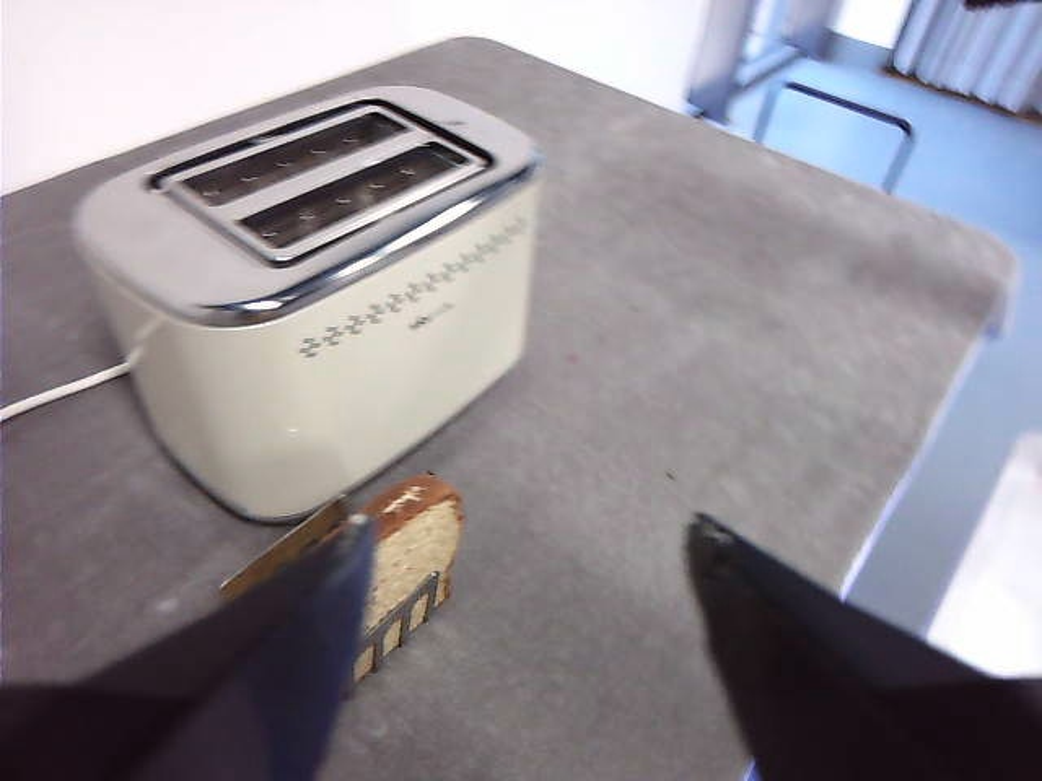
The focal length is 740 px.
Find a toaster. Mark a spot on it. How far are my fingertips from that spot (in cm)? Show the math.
Where the fingertips would meet: at (532, 540), depth ~ 13.3 cm
Toaster: at (313, 275), depth ~ 35.1 cm
Forward = object depth - fingertip depth = 35.1 - 13.3 = 21.8 cm
Right of the fingertips ~ -10.4 cm
Down from the fingertips ~ -8.2 cm
Distance = sqrt(forward**2 + right**2 + down**2) = sqrt(21.8**2 + (-10.4)**2 + (-8.2)**2) = 25.5 cm
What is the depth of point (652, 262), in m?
0.690
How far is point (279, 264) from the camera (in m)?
0.353
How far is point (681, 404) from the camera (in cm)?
56.1
